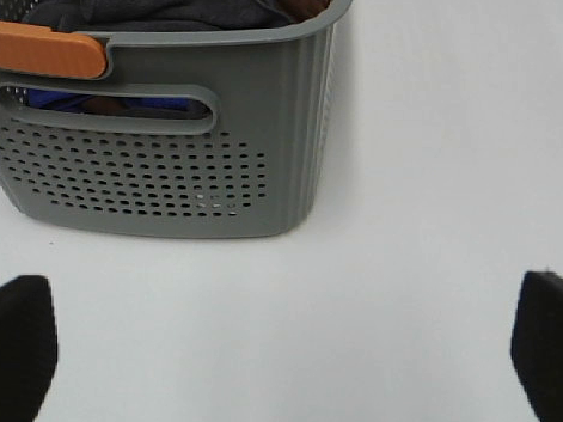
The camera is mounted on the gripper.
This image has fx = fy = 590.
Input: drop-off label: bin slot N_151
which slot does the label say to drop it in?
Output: slot N_151
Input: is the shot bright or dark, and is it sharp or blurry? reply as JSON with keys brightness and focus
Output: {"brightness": "bright", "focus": "sharp"}
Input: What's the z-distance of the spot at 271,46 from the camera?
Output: approx. 28.4 cm
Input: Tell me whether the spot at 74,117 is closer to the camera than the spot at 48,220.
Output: yes
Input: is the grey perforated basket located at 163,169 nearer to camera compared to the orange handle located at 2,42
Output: no
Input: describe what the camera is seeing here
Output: A grey plastic basket with holes in its side and dark fabric inside sits on a plain white surface, with two black gripper fingers at the lower edges.
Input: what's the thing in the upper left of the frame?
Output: a laundry-style plastic basket
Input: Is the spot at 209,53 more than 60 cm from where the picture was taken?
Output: no
